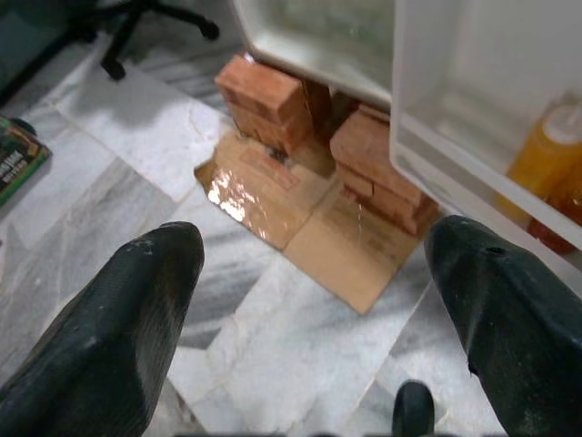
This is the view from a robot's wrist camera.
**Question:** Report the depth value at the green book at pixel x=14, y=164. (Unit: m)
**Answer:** 1.081 m

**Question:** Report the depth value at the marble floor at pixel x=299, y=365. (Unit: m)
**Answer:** 0.723 m

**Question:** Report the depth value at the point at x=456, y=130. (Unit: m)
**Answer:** 0.497 m

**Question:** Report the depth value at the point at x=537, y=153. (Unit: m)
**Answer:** 0.384 m

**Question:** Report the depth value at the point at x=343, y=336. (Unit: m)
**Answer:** 0.728 m

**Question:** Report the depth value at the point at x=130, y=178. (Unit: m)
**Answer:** 1.034 m

